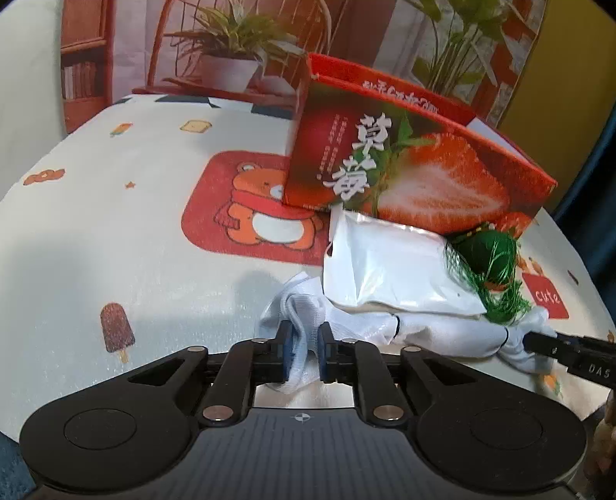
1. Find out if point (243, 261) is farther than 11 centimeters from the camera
yes
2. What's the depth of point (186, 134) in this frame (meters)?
about 0.351 meters
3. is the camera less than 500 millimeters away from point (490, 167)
yes
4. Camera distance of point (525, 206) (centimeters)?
about 26.8 centimeters
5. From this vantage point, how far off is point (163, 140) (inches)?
about 13.0 inches
